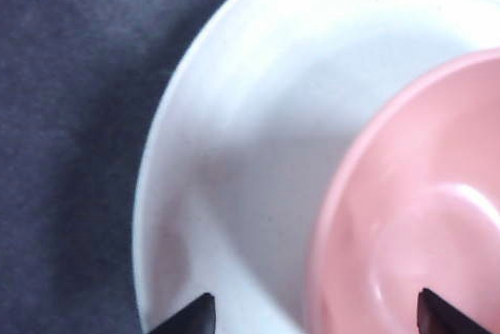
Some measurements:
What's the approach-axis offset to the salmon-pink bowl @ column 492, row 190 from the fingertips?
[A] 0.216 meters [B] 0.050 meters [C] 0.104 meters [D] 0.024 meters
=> [B]
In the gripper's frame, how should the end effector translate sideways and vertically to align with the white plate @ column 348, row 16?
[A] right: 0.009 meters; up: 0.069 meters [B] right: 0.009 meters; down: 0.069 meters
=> [A]
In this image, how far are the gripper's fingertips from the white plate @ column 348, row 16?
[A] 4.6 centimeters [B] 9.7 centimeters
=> [B]
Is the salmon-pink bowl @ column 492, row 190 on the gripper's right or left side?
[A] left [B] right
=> [B]
